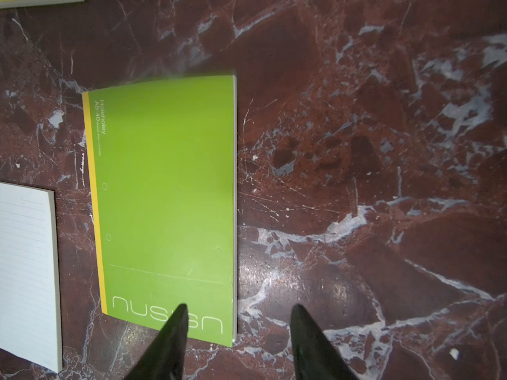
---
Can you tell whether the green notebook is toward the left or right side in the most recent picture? left
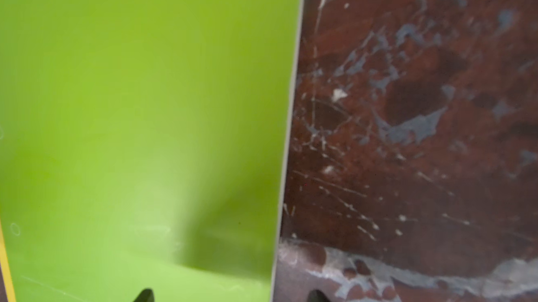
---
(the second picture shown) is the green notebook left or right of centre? left
